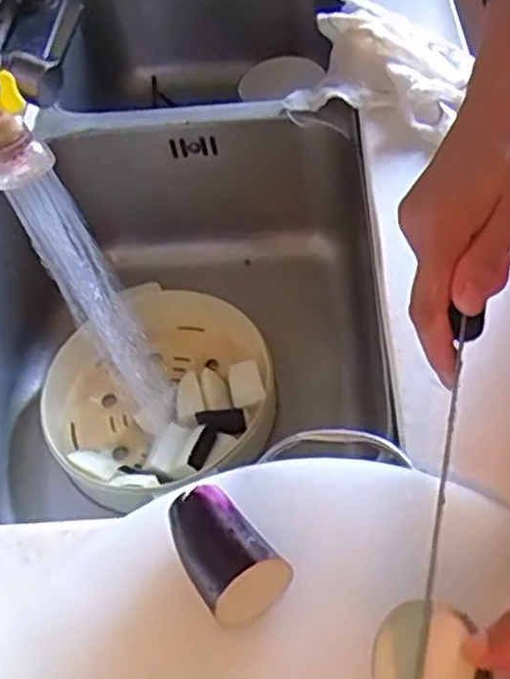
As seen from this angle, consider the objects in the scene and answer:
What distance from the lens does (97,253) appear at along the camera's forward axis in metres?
0.501

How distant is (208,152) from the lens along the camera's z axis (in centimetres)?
68.0

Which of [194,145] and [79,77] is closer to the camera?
[194,145]

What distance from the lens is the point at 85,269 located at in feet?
1.655

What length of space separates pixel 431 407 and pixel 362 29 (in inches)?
14.63

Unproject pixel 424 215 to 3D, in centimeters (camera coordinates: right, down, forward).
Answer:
(8.2, -6.0, 34.1)

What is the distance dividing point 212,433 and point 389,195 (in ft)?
0.852

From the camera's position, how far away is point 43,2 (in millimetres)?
735

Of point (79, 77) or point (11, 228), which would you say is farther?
point (79, 77)

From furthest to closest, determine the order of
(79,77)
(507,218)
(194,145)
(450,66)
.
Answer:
(79,77)
(194,145)
(450,66)
(507,218)

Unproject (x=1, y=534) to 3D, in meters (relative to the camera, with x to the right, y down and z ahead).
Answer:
(-0.143, 0.109, 0.449)

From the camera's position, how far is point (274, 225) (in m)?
0.726

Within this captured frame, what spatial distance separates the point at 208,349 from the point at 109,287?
0.209m

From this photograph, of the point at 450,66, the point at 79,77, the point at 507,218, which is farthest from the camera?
the point at 79,77

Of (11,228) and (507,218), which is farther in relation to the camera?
(11,228)

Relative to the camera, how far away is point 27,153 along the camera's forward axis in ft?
1.433

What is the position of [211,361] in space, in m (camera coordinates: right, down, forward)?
(-0.041, 0.019, 0.720)

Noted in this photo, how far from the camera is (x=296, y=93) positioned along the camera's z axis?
654 mm

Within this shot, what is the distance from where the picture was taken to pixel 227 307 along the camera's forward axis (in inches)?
26.30

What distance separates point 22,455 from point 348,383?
0.990 ft

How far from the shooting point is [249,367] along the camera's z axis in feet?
2.269

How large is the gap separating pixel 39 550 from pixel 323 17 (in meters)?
0.519

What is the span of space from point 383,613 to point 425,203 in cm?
20.6
